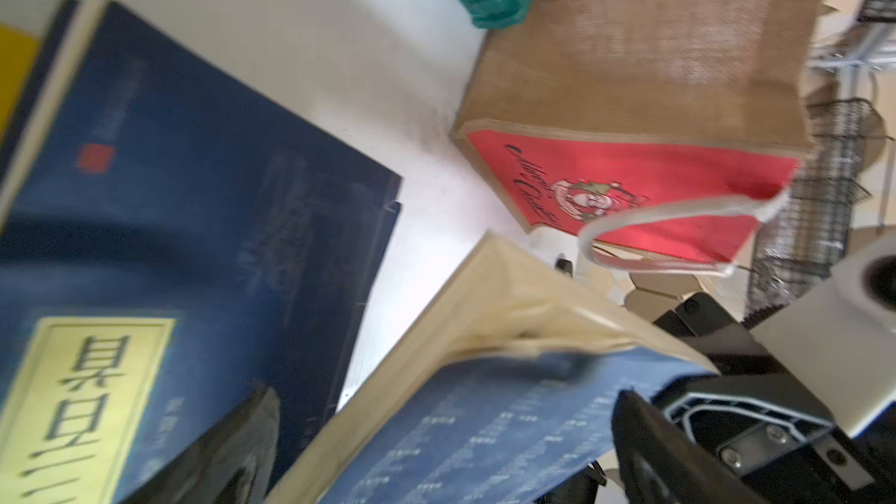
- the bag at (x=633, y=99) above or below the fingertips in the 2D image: above
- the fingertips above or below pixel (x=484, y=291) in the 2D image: below
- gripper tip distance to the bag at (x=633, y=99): 27 centimetres
